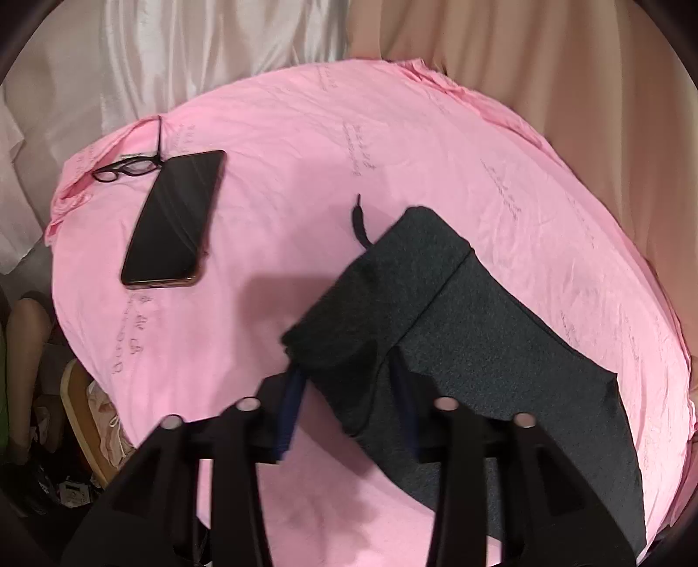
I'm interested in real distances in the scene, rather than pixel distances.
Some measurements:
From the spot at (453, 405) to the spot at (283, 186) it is 22.7 centimetres.
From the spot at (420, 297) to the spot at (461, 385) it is 6.6 centimetres.
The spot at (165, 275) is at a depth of 17.0 centimetres.
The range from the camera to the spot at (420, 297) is 16.7 centimetres.
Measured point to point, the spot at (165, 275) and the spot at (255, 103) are 28.6 centimetres apart.
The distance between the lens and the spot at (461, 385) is 15.5 centimetres.
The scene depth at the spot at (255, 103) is 30.4 centimetres.
